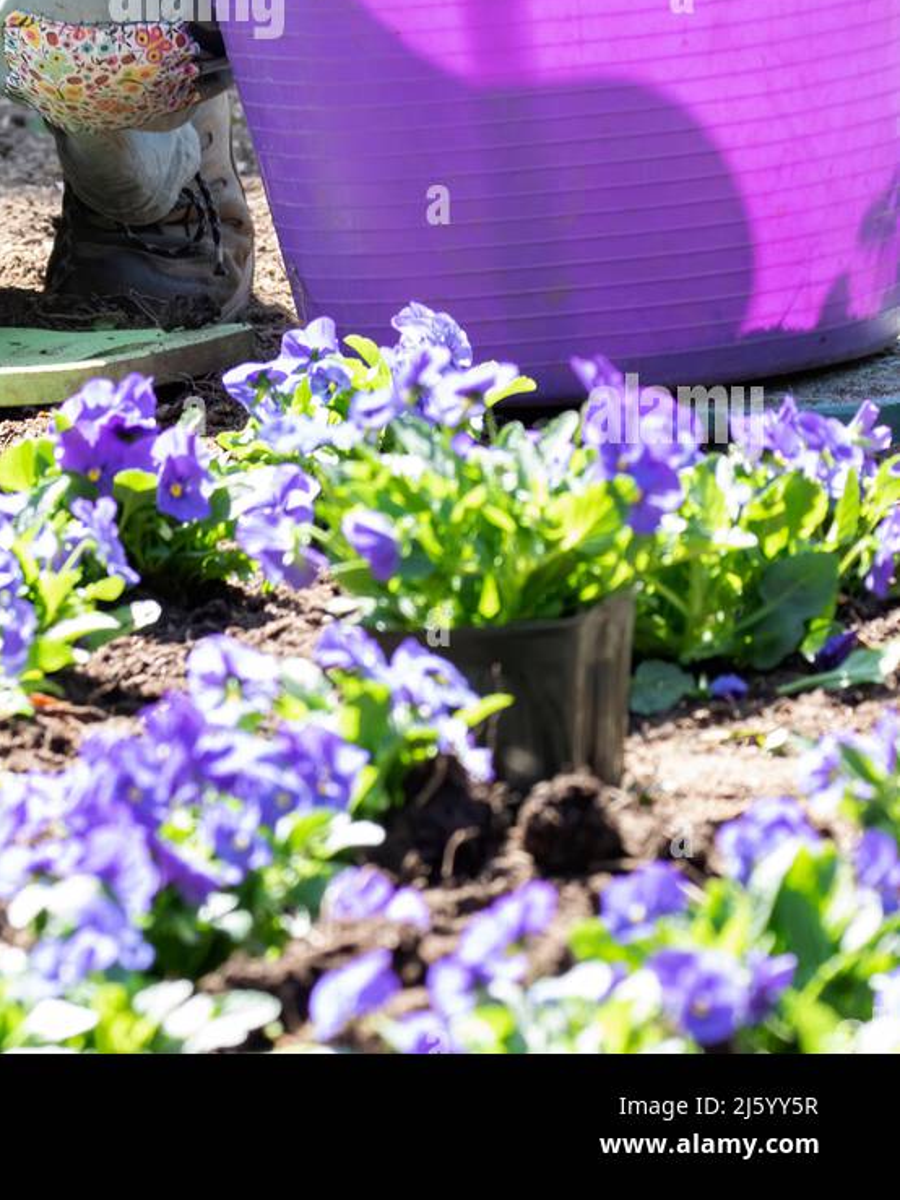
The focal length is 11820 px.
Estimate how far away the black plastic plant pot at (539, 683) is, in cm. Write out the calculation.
Edges: (438, 650), (633, 650)
Actual size ~ 10.2 cm
Size in pixels = 633 - 438 = 195 px
Depth = focal length * actual size / size in pixels = 11820 * 10.2 / 195 = 618.3 cm
